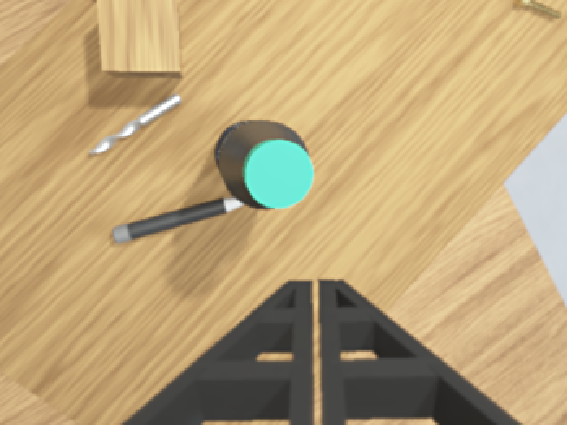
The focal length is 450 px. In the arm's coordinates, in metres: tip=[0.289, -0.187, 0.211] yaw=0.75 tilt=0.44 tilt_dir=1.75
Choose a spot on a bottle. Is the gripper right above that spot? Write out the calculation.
Bottle: pixel (267, 164)
Where the gripper would land: (248, 192)
Error right in the image ≈ 0.007 m
Error up in the image ≈ 0.015 m
Image right, in the arm's axes = (cos(yaw), sin(yaw)) = (cos(0.75), sin(0.75)) = (0.732, 0.682)
Image up, in the arm's axes = (-sin(yaw), cos(yaw)) = (-0.682, 0.732)
Move = error right × image right + error up × image up = 0.007 × (0.732, 0.682) + 0.015 × (-0.682, 0.732) = (-0.005, 0.016) m
Goal = tip + move = (0.289, -0.187) + (-0.005, 0.016) = (0.284, -0.171) m
Length of the move = √((-0.005)² + 0.016²) = 0.017 m
Lined up (within 0.02 m)? 0.017 < 0.02, so yes
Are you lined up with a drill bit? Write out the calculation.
Drill bit: pixel (138, 122)
Where the gripper would land: (248, 192)
Error right in the image ≈ -0.060 m
Error up in the image ≈ 0.034 m
Image right, in the arm's axes = (cos(yaw), sin(yaw)) = (cos(0.75), sin(0.75)) = (0.732, 0.682)
Image up, in the arm's axes = (-sin(yaw), cos(yaw)) = (-0.682, 0.732)
Move = error right × image right + error up × image up = -0.060 × (0.732, 0.682) + 0.034 × (-0.682, 0.732) = (-0.067, -0.016) m
Goal = tip + move = (0.289, -0.187) + (-0.067, -0.016) = (0.222, -0.203) m
Length of the move = √((-0.067)² + (-0.016)²) = 0.069 m
Lined up (within 0.02 m)? 0.069 ≥ 0.02, so no
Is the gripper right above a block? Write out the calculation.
Block: pixel (140, 36)
Where the gripper would land: (248, 192)
Error right in the image ≈ -0.052 m
Error up in the image ≈ 0.084 m
Image right, in the arm's axes = (cos(yaw), sin(yaw)) = (cos(0.75), sin(0.75)) = (0.732, 0.682)
Image up, in the arm's axes = (-sin(yaw), cos(yaw)) = (-0.682, 0.732)
Move = error right × image right + error up × image up = -0.052 × (0.732, 0.682) + 0.084 × (-0.682, 0.732) = (-0.095, 0.026) m
Goal = tip + move = (0.289, -0.187) + (-0.095, 0.026) = (0.194, -0.161) m
Length of the move = √((-0.095)² + 0.026²) = 0.098 m
Lined up (within 0.02 m)? 0.098 ≥ 0.02, so no
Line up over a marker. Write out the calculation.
Marker: pixel (174, 219)
Where the gripper would land: (248, 192)
Error right in the image ≈ -0.040 m
Error up in the image ≈ -0.033 m
Image right, in the arm's axes = (cos(yaw), sin(yaw)) = (cos(0.75), sin(0.75)) = (0.732, 0.682)
Image up, in the arm's axes = (-sin(yaw), cos(yaw)) = (-0.682, 0.732)
Move = error right × image right + error up × image up = -0.040 × (0.732, 0.682) + (-0.033) × (-0.682, 0.732) = (-0.007, -0.051) m
Goal = tip + move = (0.289, -0.187) + (-0.007, -0.051) = (0.282, -0.238) m
Length of the move = √((-0.007)² + (-0.051)²) = 0.051 m
Already lined up (within 0.02 m)? 0.051 ≥ 0.02, so no
